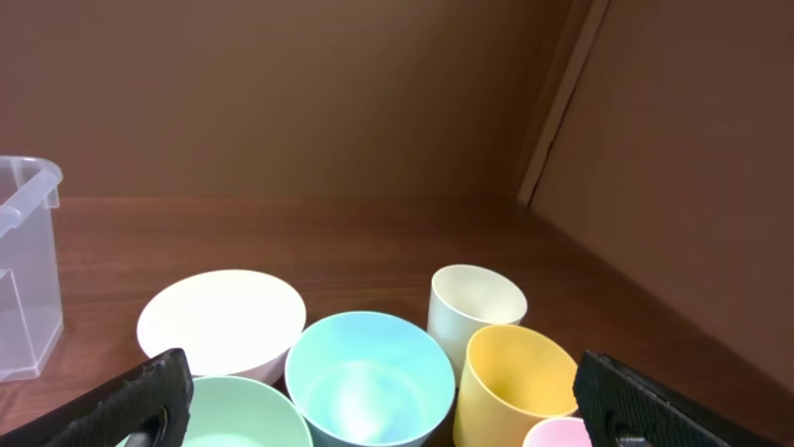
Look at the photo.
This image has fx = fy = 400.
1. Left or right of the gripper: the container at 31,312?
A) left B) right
A
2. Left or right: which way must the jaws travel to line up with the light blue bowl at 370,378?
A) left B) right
A
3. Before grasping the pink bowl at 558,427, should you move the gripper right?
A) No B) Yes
B
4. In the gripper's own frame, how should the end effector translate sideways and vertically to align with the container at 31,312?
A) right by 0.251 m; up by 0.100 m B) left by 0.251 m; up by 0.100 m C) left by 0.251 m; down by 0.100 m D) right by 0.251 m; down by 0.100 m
C
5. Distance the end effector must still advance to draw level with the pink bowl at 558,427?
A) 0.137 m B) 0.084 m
B
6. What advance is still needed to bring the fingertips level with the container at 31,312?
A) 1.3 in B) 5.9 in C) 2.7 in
B
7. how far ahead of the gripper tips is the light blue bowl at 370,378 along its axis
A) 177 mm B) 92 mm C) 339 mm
A
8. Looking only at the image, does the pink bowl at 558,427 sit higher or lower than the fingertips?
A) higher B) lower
B
